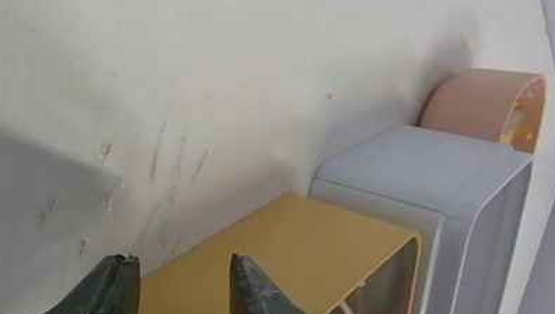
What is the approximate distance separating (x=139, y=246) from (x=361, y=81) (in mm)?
137

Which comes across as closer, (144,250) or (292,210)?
(144,250)

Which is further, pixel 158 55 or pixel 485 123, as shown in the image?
pixel 485 123

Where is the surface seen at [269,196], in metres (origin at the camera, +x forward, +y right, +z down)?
(0.227, -0.004, 0.015)

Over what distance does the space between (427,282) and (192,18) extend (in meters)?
0.13

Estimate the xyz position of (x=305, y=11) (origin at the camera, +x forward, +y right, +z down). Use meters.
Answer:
(0.220, 0.009, -0.051)

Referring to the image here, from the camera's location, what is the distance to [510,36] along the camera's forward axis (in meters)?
0.46

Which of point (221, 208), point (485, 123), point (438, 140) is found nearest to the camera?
point (221, 208)

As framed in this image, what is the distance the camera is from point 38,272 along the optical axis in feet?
0.46

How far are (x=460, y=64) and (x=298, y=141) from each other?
0.18 metres

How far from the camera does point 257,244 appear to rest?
19.9cm

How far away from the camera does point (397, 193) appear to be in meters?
0.24

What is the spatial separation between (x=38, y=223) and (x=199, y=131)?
0.06 metres

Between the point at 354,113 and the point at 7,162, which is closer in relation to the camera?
the point at 7,162

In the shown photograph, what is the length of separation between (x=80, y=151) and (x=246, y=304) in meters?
0.07

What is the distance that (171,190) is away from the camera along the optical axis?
0.585 feet

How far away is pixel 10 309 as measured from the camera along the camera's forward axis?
0.14m

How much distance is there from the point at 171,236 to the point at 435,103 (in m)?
0.20

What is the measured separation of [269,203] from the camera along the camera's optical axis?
0.23m

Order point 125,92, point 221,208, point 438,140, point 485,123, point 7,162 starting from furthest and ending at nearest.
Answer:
point 485,123 > point 438,140 > point 221,208 > point 125,92 > point 7,162

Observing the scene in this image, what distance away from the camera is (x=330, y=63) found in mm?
245

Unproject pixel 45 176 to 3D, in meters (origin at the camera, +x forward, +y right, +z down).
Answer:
(0.138, -0.055, 0.005)

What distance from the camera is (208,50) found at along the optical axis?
0.18 metres
